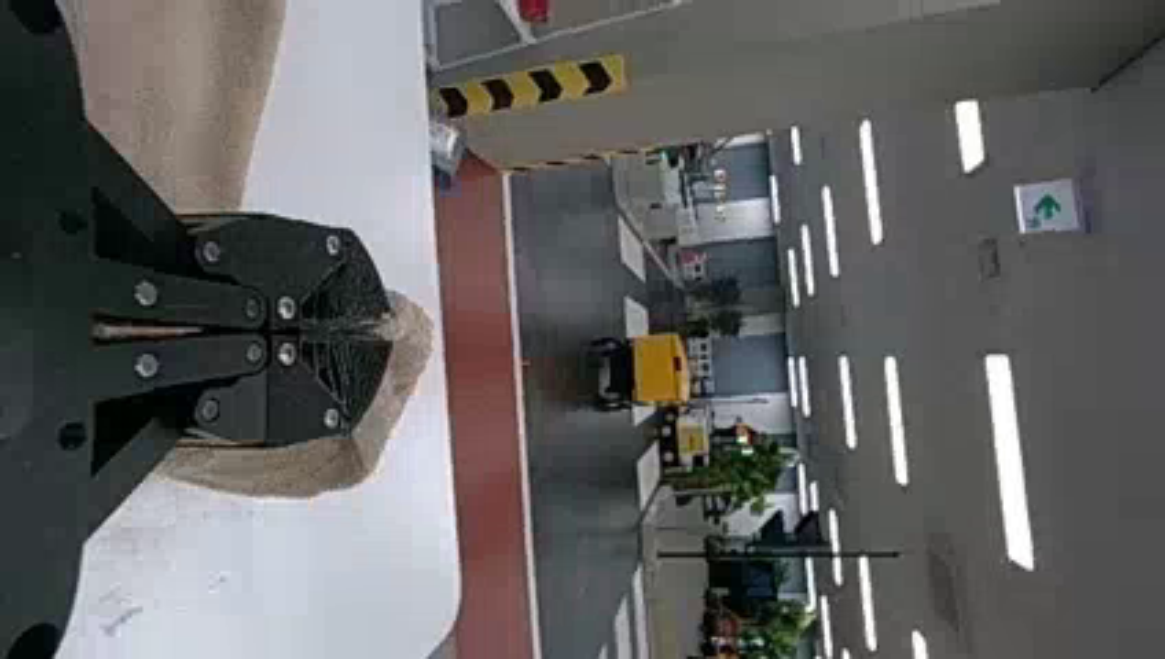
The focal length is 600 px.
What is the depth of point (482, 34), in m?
2.26
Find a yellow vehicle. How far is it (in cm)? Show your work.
Position in the image: (644, 377)
Edge pixels: (638, 339), (643, 402)
Size in pixels = sqrt((643 - 638)**2 + (402 - 339)**2) = 63 px
Actual size ~ 50.2 cm
Depth = focal length * actual size / size in pixels = 600 * 50.2 / 63 = 478.1 cm
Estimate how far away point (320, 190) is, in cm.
41.7
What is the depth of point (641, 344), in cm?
477.6
